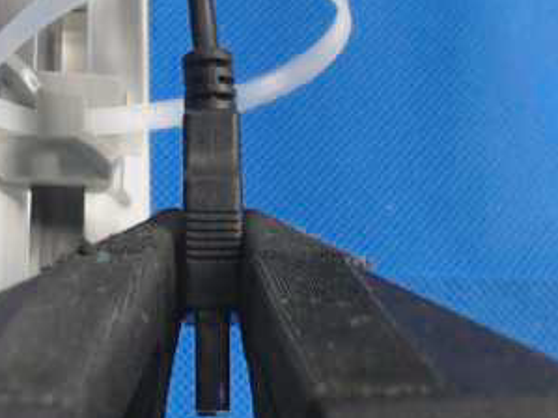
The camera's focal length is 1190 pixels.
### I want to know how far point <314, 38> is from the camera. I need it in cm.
24

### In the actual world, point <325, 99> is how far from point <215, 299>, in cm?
10

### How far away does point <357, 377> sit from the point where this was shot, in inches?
3

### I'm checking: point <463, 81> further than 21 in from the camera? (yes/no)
no

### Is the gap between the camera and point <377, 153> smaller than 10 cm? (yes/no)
no

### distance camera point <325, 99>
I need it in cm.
24

